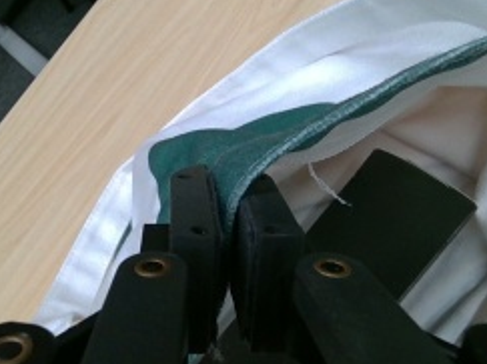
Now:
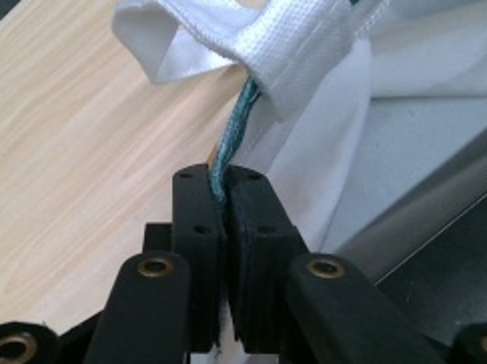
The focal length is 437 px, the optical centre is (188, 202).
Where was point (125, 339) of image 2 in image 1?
on the gripper
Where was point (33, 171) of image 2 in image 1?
out of view
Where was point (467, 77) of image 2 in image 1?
hidden
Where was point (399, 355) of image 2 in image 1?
on the gripper
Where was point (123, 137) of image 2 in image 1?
[45, 269]
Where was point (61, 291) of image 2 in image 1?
out of view
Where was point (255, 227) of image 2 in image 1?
on the gripper
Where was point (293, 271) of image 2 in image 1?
on the gripper
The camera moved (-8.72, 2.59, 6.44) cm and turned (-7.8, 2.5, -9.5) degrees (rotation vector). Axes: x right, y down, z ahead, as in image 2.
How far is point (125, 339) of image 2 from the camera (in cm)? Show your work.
In image 1: it moves with the camera, so can't triangulate
Estimated depth: about 5.9 cm
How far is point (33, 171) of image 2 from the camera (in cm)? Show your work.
In image 1: out of view, so can't triangulate
Estimated depth: about 28.1 cm
